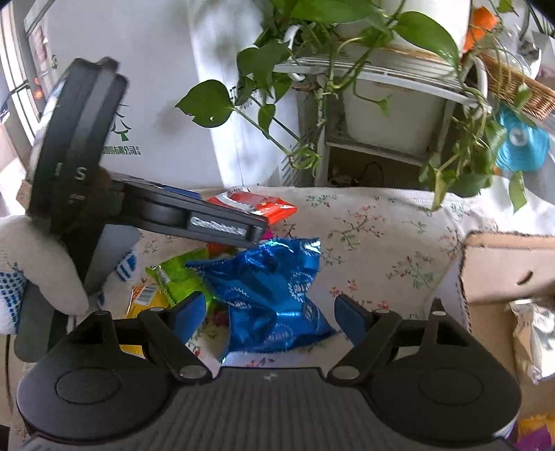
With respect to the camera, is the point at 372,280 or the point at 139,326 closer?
the point at 139,326

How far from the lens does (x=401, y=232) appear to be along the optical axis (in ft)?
0.84

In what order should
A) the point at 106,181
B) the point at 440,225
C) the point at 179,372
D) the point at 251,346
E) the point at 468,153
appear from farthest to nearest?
the point at 440,225
the point at 468,153
the point at 251,346
the point at 106,181
the point at 179,372

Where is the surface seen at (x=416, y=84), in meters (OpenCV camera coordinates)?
(0.135, -0.139, 0.177)

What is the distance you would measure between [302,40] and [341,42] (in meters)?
0.10

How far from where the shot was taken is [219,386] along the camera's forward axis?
0.05 metres

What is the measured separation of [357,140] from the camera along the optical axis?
0.50m

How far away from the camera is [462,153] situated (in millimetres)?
216

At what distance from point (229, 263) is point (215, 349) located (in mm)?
76

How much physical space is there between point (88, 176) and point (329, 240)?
0.723ft

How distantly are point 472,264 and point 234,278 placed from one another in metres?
0.16

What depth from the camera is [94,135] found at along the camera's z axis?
93 millimetres

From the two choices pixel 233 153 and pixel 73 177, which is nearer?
pixel 73 177

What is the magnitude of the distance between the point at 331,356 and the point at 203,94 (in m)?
0.24

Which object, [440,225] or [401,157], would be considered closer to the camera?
[440,225]

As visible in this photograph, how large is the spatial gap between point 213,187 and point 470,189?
332mm

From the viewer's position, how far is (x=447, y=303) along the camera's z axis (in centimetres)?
14.1

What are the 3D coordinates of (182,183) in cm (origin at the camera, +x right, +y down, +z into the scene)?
(-12.9, -8.1, 36.2)

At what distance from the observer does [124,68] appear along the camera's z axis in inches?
9.59

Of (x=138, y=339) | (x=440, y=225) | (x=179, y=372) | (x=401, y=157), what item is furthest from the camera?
(x=401, y=157)

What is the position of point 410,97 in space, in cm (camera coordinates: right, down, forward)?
(25.3, -25.2, 36.4)

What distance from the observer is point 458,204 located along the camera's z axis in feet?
0.93

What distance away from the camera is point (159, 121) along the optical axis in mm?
293
